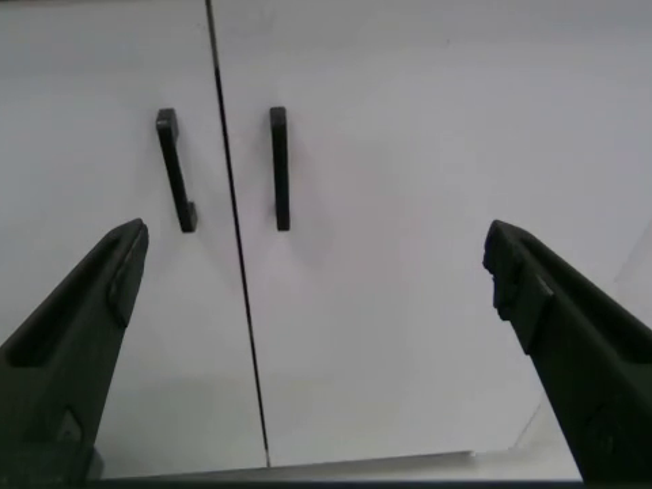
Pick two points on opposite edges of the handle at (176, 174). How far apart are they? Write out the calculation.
Real span ≈ 9.9 cm
Edge pixels: (163, 108), (189, 232)
Span in the image = sqrt((189 - 163)^2 + (232 - 108)^2) = 127 px
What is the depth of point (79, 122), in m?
0.327
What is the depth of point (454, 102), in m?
0.322
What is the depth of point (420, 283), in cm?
42.6
